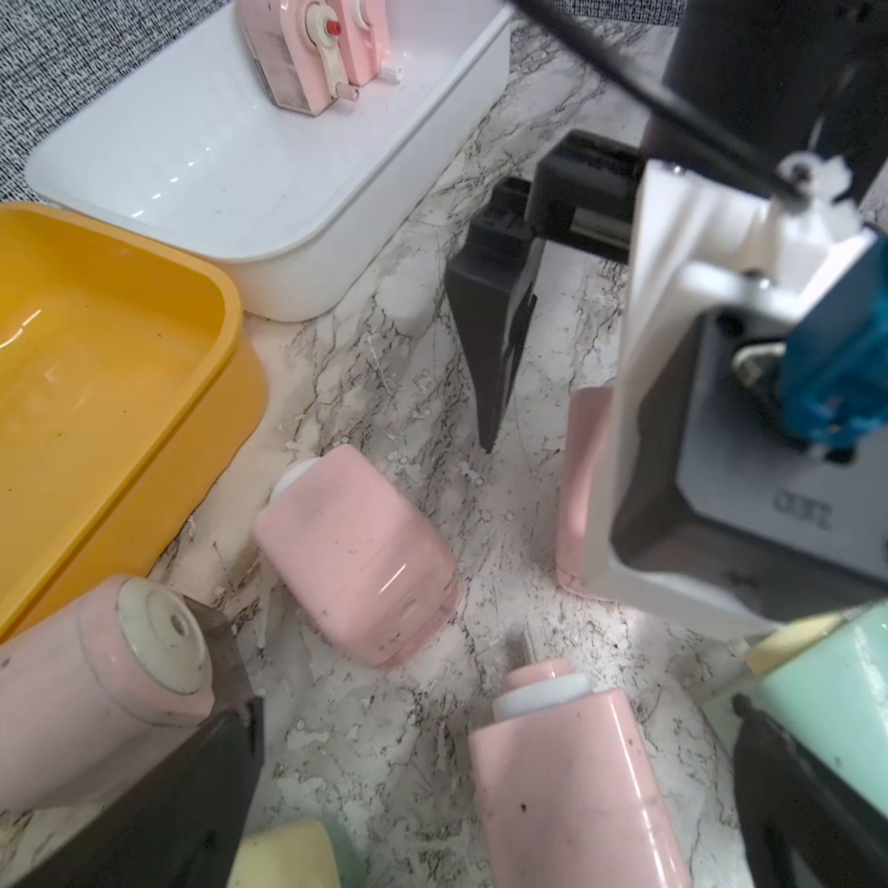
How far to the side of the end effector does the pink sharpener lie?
Right by 0.025 meters
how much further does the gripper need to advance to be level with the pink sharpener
Roughly 0.023 meters
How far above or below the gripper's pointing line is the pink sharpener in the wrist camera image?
Down by 0.054 meters
